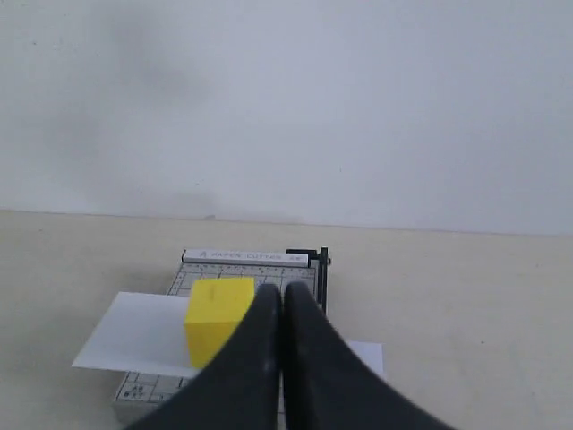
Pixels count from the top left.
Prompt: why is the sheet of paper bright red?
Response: it isn't red, the sheet is white.

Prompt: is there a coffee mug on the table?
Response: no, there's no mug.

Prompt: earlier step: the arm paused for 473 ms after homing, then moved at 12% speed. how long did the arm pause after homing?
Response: it paused for 473 ms.

Prompt: I'd like the distance from the camera to the spot at [30, 94]. No need to be exact.
Response: about 25 inches

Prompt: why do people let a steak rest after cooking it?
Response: resting helps the meat hold on to its juices when you cut it.

Prompt: Is the camera closer to the cube @ [218, 315] than to the spot at [323, 34]?
Response: yep

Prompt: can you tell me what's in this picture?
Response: a paper cutter sits on a pale tabletop with a white sheet and a yellow block on it, and dark gripper fingers reach in from the bottom.

Prompt: How far from the camera would you say the spot at [155, 82] is? No need to be exact.
Response: about 24 inches

Prompt: What distance is there between the cube @ [218, 315] and the spot at [362, 95]? No need to be exact.
Response: about 13 inches

